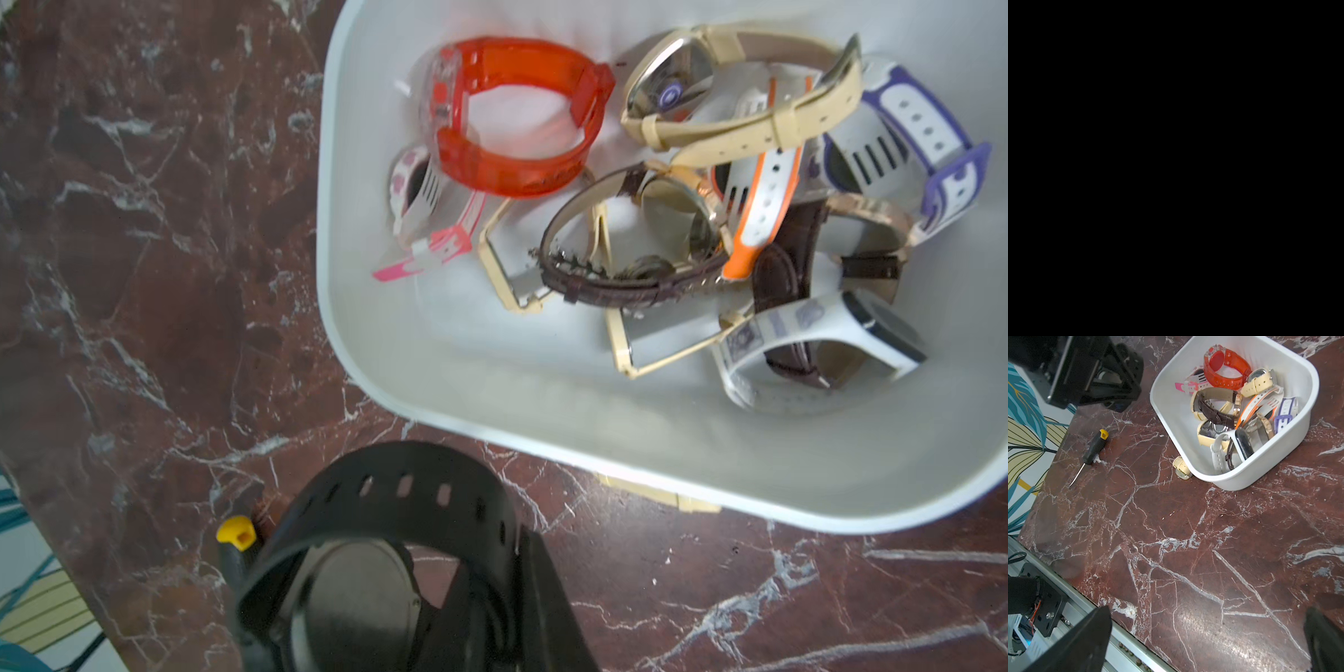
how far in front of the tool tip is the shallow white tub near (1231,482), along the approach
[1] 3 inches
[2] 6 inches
[2]
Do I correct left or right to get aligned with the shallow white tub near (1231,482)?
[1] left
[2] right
[2]
